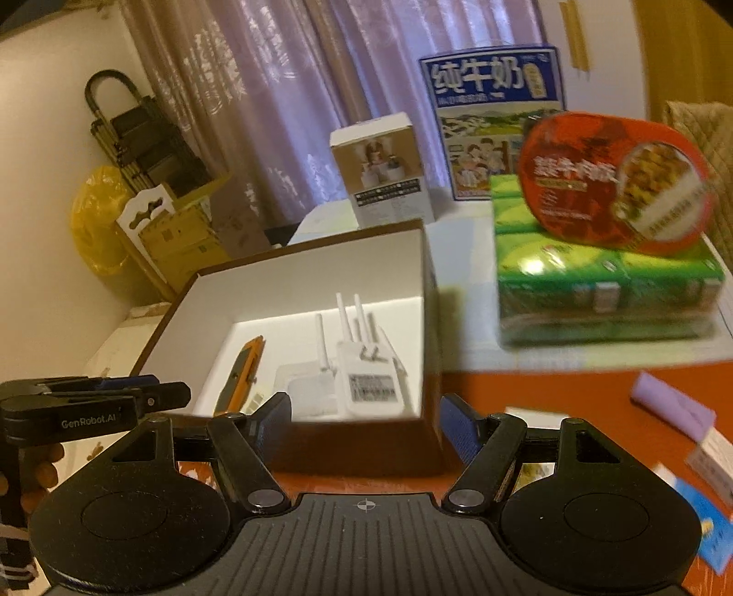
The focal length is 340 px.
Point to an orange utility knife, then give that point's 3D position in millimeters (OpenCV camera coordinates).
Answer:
(243, 367), at (-163, 67, 435)

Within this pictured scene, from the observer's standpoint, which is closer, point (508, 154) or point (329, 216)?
point (508, 154)

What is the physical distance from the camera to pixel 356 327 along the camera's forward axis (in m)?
0.455

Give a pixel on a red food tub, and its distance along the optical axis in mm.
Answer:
(614, 184), 241 mm

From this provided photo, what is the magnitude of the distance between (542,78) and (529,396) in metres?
0.459

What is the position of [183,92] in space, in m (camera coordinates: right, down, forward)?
(-0.981, -1.207, 1.361)

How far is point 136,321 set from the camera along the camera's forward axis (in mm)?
1334

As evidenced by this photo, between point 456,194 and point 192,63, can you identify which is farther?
point 192,63

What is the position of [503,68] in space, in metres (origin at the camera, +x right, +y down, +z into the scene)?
(0.210, -0.381, 0.393)

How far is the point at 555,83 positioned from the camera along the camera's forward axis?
373mm

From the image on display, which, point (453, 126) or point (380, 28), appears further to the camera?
point (380, 28)

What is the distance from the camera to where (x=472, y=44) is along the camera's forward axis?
0.965 m

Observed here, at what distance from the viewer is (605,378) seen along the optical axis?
0.288 meters

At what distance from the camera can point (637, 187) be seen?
0.228m

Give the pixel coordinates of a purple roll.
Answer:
[674, 404]

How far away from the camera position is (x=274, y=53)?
115.9cm

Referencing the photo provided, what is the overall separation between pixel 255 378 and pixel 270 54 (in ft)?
4.837

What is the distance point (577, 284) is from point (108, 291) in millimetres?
1796

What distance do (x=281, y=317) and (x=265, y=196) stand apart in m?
1.493

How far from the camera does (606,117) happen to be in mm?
214
